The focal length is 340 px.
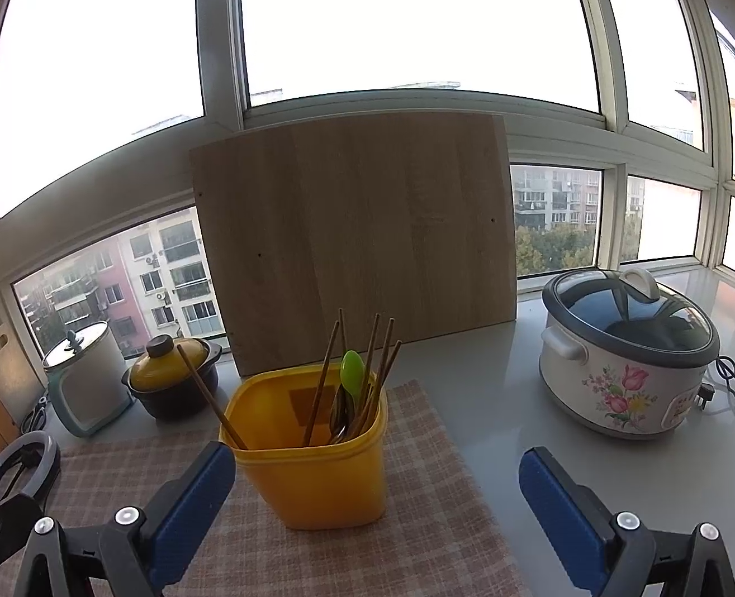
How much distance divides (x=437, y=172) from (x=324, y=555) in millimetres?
574

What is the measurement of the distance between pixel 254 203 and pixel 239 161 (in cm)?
7.6

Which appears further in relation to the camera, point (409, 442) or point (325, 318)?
point (325, 318)

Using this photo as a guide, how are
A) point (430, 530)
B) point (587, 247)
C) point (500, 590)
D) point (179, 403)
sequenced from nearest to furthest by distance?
point (500, 590)
point (430, 530)
point (179, 403)
point (587, 247)

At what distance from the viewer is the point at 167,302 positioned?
0.651 meters

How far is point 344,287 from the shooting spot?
579 millimetres

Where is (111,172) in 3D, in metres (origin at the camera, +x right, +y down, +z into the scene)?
(-0.461, -0.249, 0.467)

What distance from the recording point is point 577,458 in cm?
32.6

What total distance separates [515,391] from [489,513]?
21.9cm

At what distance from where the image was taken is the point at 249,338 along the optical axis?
569 millimetres

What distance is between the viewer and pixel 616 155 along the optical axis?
0.644 meters

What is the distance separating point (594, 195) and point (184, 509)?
3.325ft

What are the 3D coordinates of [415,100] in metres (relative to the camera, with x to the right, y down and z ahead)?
(0.088, -0.386, 0.582)

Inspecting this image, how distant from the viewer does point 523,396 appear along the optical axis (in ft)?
1.479

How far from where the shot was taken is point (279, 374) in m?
0.333

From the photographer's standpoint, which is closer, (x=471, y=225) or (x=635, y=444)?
(x=635, y=444)

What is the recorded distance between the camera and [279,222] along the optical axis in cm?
53.1

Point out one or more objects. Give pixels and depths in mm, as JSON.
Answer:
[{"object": "yellow plastic holder", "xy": [314, 459], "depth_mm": 229}, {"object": "green spoon", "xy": [354, 372], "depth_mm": 316}, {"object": "flowered cooker", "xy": [629, 369], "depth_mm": 287}, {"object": "checked cloth", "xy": [348, 582], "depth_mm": 237}]
